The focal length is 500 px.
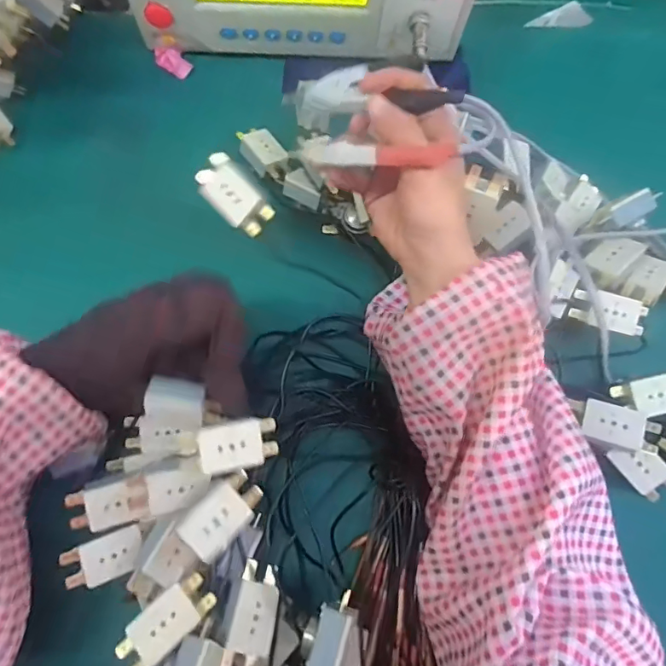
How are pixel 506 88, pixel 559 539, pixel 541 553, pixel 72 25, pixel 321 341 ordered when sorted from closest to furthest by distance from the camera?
1. pixel 541 553
2. pixel 559 539
3. pixel 321 341
4. pixel 72 25
5. pixel 506 88

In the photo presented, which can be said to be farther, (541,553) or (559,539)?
(559,539)

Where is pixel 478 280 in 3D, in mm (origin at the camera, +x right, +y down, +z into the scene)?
(82, -30, 290)

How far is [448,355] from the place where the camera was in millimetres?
294

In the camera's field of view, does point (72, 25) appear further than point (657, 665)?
Yes

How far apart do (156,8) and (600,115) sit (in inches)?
17.03

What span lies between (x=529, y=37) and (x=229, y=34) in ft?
1.007

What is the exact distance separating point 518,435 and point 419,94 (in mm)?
216

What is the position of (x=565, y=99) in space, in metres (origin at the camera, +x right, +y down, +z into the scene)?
(0.235, -0.238, 0.516)

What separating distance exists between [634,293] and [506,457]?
0.191 metres

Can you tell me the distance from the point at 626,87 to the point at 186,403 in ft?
1.654

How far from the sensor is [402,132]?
0.289 meters

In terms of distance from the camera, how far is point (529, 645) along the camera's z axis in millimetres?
261

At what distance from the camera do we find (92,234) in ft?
1.744

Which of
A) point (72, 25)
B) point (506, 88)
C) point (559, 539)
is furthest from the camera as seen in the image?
point (506, 88)

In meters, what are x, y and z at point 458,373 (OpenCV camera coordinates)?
(0.072, 0.023, 0.296)

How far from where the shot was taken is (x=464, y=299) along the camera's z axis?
0.945 ft

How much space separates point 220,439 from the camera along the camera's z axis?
30.2 cm

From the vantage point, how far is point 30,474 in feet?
0.975

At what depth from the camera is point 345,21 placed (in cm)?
44.8

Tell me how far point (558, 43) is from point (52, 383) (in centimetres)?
56.0

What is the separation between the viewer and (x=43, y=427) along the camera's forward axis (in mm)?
294

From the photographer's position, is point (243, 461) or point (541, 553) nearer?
point (541, 553)
